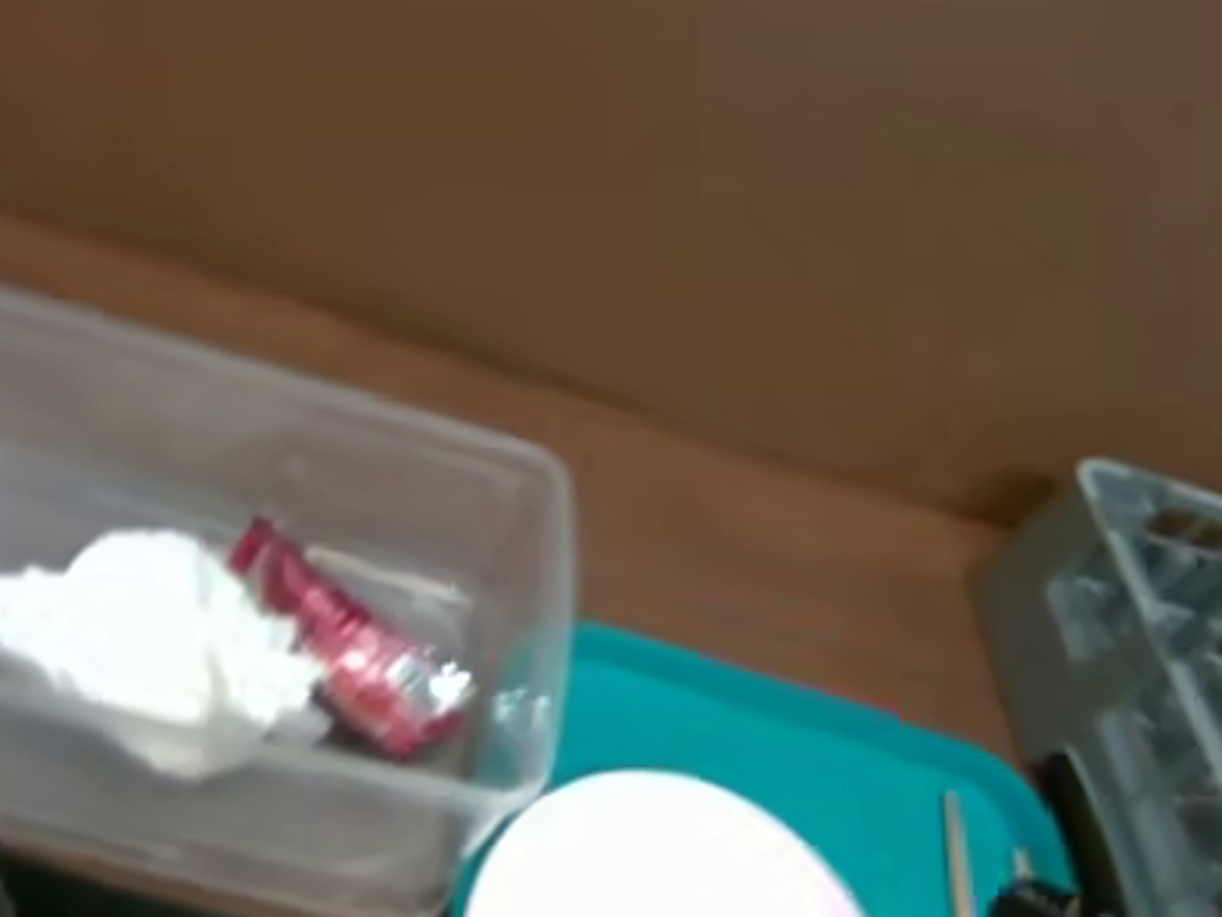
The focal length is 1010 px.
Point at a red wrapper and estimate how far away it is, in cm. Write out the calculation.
Location: (393, 688)
Edges: (227, 561), (452, 732)
Apparent span = √((452 − 227)² + (732 − 561)²) = 283 px
True span ≈ 12.9 cm
Depth = focal length × true span / apparent span = 1010 × 12.9 / 283 = 46.0 cm
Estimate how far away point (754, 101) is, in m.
0.527
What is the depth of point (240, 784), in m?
0.335
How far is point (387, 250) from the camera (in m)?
0.615
